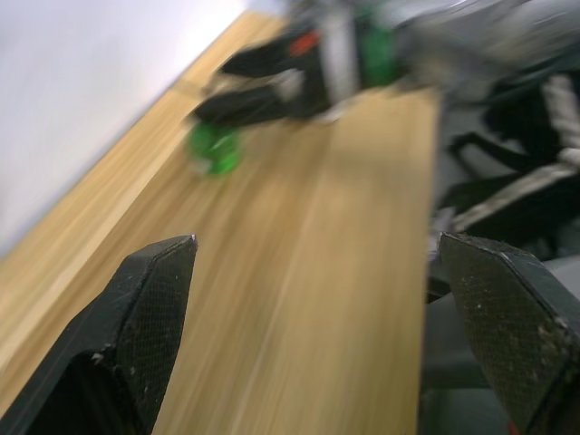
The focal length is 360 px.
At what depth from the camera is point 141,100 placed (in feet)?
1.188

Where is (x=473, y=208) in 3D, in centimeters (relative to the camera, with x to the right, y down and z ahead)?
(50.1, -1.4, 95.2)

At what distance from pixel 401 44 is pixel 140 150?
24.3cm

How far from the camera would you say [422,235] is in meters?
0.296

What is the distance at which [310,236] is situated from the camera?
0.286m

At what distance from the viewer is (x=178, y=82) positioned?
41.2 centimetres

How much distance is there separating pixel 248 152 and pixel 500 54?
0.213 m

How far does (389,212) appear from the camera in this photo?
309 mm

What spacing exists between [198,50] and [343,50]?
27.7 cm

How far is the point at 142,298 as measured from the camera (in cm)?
6.9

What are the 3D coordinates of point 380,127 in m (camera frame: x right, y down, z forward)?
(0.101, -0.094, 0.387)

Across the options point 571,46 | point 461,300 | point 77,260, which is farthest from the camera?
point 77,260

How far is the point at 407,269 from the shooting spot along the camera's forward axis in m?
0.274

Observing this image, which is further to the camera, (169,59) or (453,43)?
(169,59)

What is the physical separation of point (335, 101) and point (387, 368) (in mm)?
178

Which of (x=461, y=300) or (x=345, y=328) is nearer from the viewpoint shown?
(x=461, y=300)

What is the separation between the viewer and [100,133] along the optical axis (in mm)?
318

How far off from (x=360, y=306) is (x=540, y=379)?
192 millimetres

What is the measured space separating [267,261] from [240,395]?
0.094 meters

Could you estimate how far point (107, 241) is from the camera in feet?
0.897

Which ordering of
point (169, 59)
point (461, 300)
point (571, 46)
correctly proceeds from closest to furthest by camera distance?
point (461, 300)
point (571, 46)
point (169, 59)

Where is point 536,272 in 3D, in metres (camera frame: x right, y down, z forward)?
(0.050, 0.012, 0.070)

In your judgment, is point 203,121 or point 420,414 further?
point 203,121
